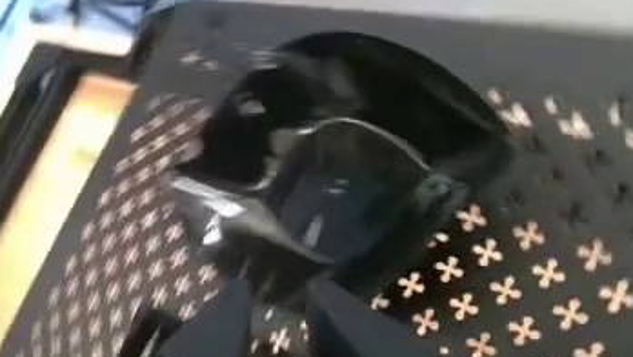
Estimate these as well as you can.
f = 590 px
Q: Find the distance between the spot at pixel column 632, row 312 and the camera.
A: ~14.8 centimeters
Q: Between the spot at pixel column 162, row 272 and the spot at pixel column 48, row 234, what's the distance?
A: ~33.4 centimeters
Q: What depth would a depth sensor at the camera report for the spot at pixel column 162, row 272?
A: ~22.1 centimeters
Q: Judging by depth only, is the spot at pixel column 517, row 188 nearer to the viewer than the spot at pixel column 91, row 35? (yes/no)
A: Yes
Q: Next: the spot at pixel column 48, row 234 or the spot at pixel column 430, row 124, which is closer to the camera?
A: The spot at pixel column 430, row 124
